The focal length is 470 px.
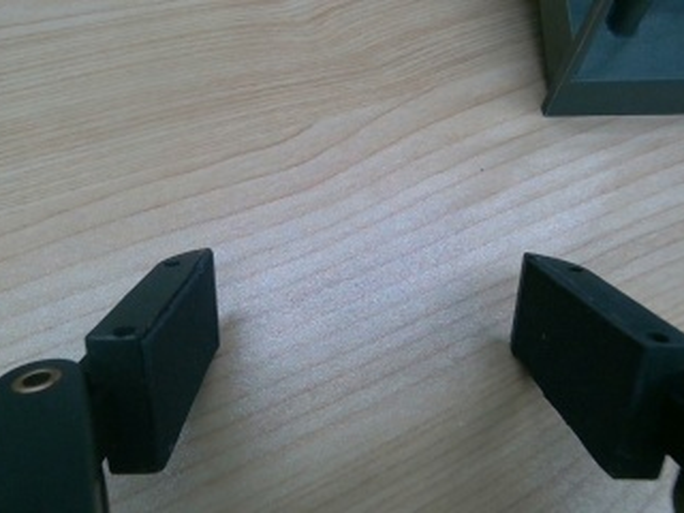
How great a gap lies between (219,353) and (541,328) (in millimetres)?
71

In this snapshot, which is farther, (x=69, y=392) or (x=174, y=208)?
(x=174, y=208)

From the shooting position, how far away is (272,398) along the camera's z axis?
0.106 meters

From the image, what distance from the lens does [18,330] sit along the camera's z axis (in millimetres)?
109

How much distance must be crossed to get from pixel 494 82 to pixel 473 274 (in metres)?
0.072

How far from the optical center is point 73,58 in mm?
152

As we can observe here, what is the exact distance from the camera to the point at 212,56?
155 millimetres

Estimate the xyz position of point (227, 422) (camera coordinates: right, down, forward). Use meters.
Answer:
(-0.026, 0.037, 0.103)

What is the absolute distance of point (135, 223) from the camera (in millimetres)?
125

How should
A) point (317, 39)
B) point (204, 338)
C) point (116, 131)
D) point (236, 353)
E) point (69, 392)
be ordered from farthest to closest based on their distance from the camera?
point (317, 39) > point (116, 131) > point (236, 353) > point (204, 338) > point (69, 392)

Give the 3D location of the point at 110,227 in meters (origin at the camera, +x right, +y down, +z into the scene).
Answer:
(-0.063, -0.008, 0.124)

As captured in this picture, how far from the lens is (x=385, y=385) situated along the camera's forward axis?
0.109 m

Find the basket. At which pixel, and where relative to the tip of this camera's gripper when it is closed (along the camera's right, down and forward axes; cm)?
[655, 65], offset (8.8, -6.4, 2.7)

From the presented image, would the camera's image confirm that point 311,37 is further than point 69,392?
Yes

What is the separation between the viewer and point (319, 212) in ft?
0.425

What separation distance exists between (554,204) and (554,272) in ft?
0.197

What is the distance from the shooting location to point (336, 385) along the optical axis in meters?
0.108

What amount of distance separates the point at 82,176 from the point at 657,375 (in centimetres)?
14.1
